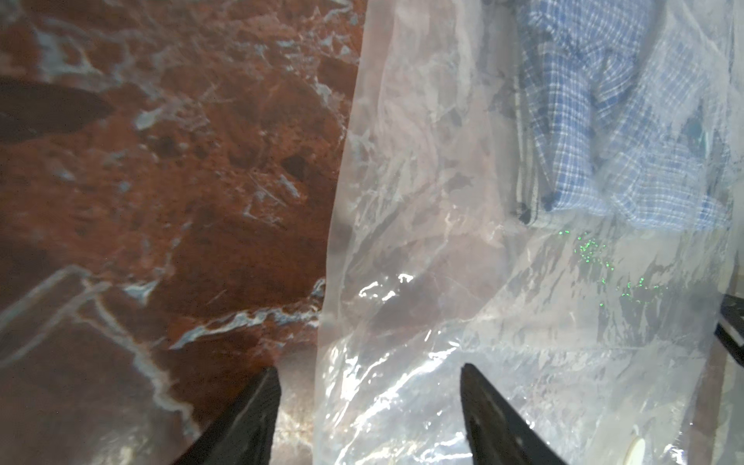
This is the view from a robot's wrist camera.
If I'm looking through this camera, how far away is the blue checked shirt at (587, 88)? Measure in cm. Use a full sentence.
The range from the camera to the blue checked shirt is 13.3 cm.

side-to-side offset of the blue checked shirt from fingertips
Measure in cm. Use a full sentence.
The TCP must translate sideways to align with the blue checked shirt, by 11.1 cm to the right.

